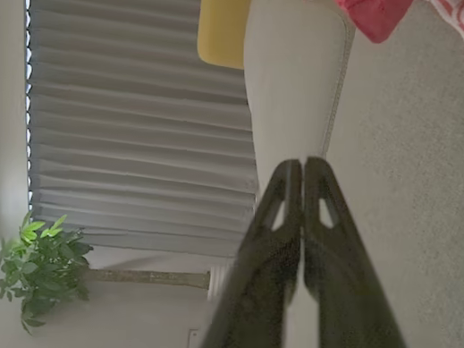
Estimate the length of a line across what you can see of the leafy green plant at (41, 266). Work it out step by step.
True size ~ 67.0 cm
Edge pixels: (20, 228), (62, 301)
Apparent size = sqrt((62 - 20)**2 + (301 - 228)**2) = 84 px
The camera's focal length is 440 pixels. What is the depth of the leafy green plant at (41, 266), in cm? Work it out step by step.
Depth = focal length * true size / apparent size = 440 * 67.0 / 84 = 351.0 cm
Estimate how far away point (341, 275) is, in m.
0.072
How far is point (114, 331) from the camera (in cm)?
335.8
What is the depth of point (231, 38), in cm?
294.7
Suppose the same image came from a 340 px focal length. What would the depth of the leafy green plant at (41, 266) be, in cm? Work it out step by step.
Depth = focal length * true size / apparent size = 340 * 67.0 / 84 = 271.2 cm
